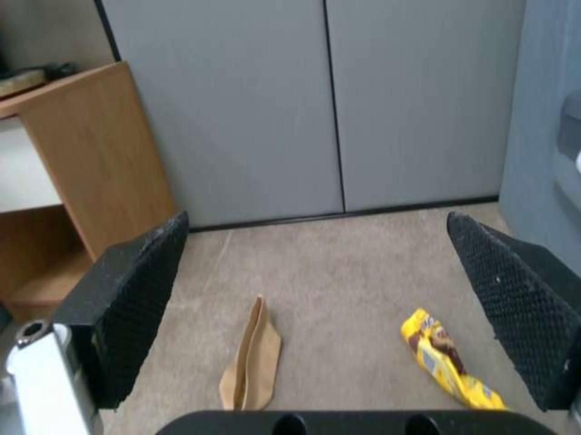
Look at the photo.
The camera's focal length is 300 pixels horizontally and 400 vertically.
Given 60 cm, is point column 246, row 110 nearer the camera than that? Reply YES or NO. NO
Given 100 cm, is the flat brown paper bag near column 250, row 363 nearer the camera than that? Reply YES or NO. YES
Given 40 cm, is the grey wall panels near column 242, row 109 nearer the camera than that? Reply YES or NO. NO
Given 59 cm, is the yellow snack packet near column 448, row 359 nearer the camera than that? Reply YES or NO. YES
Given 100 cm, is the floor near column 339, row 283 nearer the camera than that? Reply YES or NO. YES
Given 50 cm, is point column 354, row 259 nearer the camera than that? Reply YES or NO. NO
